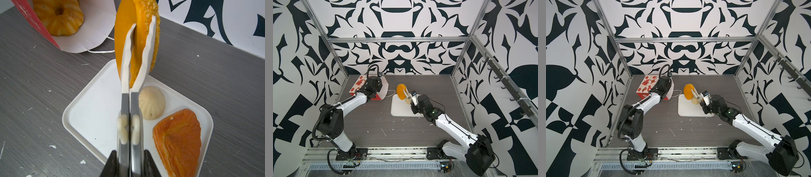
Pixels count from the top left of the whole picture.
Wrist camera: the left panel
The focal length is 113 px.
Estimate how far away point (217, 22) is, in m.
0.40
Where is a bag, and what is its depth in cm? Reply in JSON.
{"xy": [96, 29], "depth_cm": 39.3}
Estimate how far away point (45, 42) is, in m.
0.38
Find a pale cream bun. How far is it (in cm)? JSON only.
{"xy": [152, 102], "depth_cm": 24.8}
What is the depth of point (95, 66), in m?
0.34
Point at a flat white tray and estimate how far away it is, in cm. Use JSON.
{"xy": [93, 118], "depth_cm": 27.2}
